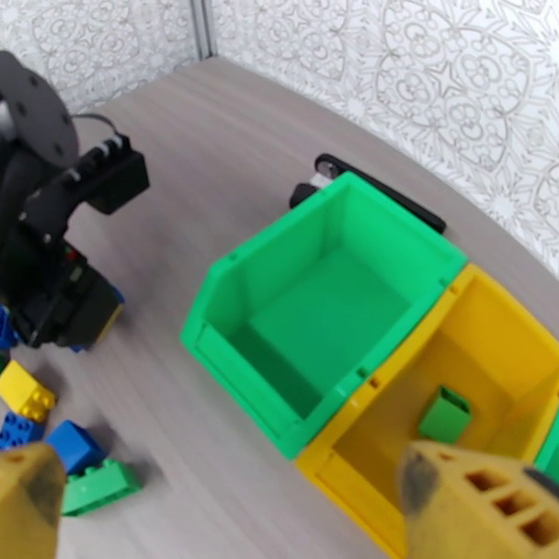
**Question:** If a plan requires the green lego near <446, 420> to be right of the gripper in the camera view, is that requirement met?
A. no
B. yes
**Answer:** B.

**Question:** False or true: from the camera, it is false that the green lego near <446, 420> is right of the blue brick near <73, 443>?
A. true
B. false
**Answer:** B.

